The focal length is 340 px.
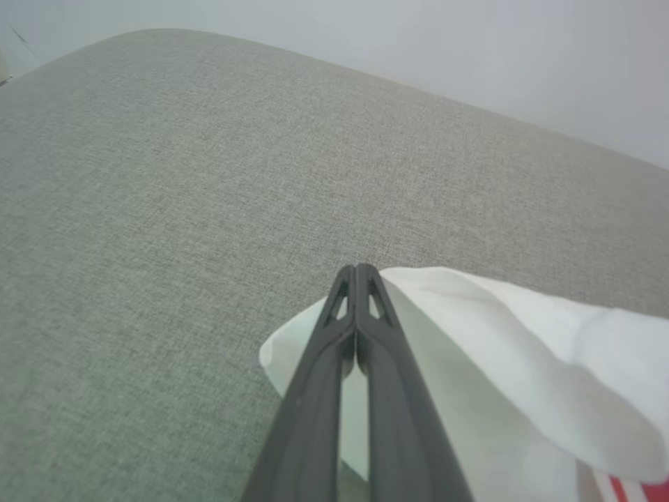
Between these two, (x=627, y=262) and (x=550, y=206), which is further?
(x=550, y=206)

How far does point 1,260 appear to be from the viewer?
14.7cm

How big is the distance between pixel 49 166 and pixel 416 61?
411 millimetres

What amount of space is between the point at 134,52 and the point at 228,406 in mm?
295

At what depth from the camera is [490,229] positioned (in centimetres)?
17.6

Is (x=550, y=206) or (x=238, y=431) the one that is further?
(x=550, y=206)

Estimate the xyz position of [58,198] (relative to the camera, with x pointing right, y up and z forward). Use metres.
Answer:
(-0.136, 0.026, 0.170)

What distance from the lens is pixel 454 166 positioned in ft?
0.695

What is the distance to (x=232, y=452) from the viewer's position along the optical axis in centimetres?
10.9

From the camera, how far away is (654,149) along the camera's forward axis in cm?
39.8

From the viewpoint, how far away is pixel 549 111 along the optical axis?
41.7 cm

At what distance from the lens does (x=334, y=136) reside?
0.219m

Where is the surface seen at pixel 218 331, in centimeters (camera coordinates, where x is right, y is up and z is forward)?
(-4.5, -3.1, 13.2)

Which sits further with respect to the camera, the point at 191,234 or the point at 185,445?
the point at 191,234

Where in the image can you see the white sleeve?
[533, 348]

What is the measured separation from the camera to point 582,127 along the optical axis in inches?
16.33

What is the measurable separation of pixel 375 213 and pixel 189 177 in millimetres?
100

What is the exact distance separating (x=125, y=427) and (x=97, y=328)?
41 millimetres
